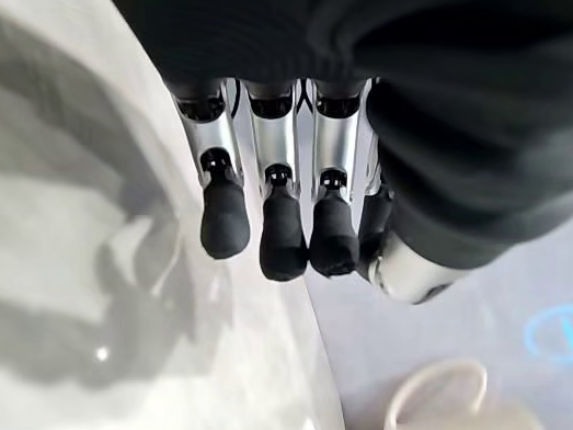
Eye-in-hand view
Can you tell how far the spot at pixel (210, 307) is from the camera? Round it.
17 cm.
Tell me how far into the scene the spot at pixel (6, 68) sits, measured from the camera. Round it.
10 cm.
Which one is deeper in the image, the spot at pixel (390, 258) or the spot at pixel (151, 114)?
The spot at pixel (151, 114).
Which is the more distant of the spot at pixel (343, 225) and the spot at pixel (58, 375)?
The spot at pixel (343, 225).
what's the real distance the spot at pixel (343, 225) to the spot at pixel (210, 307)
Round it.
8 cm.
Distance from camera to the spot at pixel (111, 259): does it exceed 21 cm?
No.
